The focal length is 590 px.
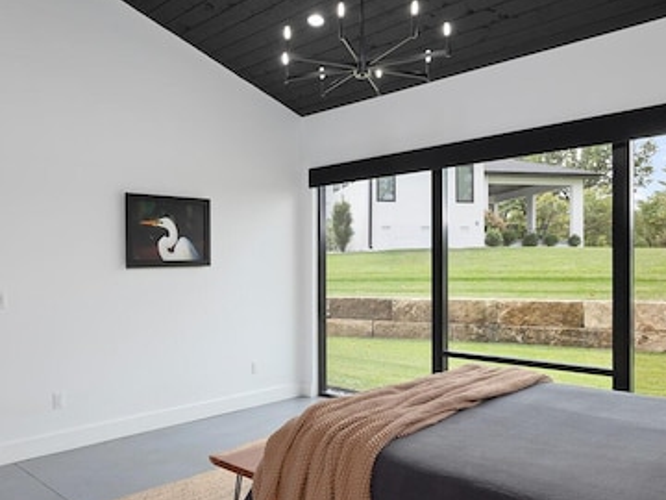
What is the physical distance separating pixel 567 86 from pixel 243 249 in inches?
111

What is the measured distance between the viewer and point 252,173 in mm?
5378

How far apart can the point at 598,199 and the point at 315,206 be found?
251cm

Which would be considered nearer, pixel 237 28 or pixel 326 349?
pixel 237 28

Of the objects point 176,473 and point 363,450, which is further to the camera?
point 176,473

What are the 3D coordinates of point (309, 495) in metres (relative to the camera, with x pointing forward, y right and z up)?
(2.07, -0.09, -0.87)

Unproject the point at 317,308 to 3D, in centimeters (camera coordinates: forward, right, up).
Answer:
(579, -18, -58)

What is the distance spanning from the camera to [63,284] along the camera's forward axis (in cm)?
397

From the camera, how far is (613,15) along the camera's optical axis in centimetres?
389

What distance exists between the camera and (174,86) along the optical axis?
475 centimetres

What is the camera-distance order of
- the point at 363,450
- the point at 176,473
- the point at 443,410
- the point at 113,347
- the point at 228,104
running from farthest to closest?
the point at 228,104 > the point at 113,347 > the point at 176,473 > the point at 443,410 > the point at 363,450

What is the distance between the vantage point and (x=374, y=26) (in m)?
4.27

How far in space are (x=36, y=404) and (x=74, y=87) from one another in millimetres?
2274

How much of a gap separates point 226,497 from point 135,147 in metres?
2.68

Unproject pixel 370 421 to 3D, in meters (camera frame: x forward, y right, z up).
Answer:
(2.22, 0.13, -0.64)

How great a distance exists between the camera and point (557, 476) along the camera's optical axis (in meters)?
1.83

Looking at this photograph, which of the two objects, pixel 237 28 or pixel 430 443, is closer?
pixel 430 443

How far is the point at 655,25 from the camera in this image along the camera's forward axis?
3.89 meters

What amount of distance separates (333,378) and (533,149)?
9.16 ft

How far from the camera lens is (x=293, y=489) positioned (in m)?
2.10

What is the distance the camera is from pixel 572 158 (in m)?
4.30

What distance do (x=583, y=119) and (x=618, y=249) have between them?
88 cm

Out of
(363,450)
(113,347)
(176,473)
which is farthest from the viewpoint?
(113,347)
